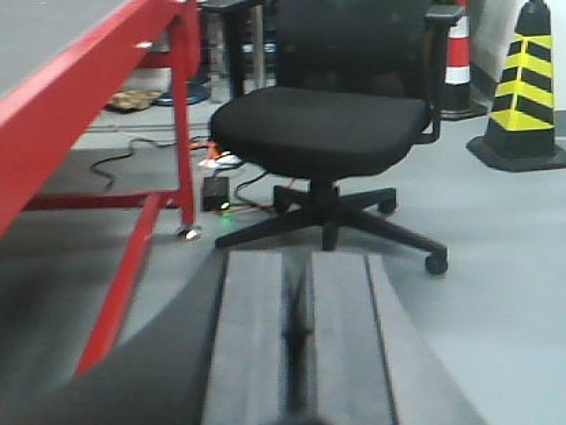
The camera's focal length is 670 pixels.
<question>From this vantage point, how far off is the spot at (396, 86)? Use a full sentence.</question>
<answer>The spot at (396, 86) lies at roughly 1.84 m from the camera.</answer>
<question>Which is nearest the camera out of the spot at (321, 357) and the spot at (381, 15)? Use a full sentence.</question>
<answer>In the comparison between the spot at (321, 357) and the spot at (381, 15), the closer to the camera is the spot at (321, 357).</answer>
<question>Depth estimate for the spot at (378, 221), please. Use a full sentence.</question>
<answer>From the lens, the spot at (378, 221) is about 1.82 m away.</answer>
